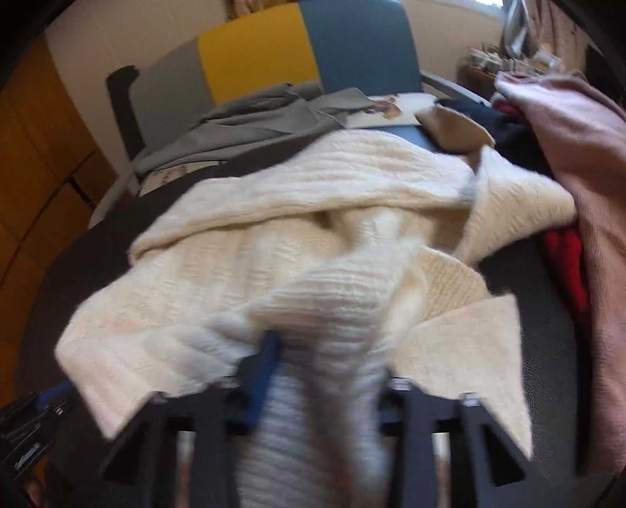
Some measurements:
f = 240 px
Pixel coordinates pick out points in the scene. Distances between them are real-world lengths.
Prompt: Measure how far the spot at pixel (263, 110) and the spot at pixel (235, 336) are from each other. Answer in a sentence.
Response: The real-world distance between the spot at pixel (263, 110) and the spot at pixel (235, 336) is approximately 736 millimeters.

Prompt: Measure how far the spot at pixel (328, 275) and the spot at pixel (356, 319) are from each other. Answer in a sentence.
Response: The real-world distance between the spot at pixel (328, 275) and the spot at pixel (356, 319) is approximately 22 millimeters.

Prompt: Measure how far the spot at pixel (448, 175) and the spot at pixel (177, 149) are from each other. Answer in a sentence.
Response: The real-world distance between the spot at pixel (448, 175) and the spot at pixel (177, 149) is approximately 790 millimeters.

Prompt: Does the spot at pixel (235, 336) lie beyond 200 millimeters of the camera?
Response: no

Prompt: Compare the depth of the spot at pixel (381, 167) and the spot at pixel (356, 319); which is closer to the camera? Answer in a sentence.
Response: Comparing the spot at pixel (381, 167) with the spot at pixel (356, 319), the nearer to the camera is the spot at pixel (356, 319).

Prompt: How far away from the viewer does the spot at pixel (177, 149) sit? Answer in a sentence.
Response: Along the camera's viewing axis, the spot at pixel (177, 149) is 621 millimeters out.

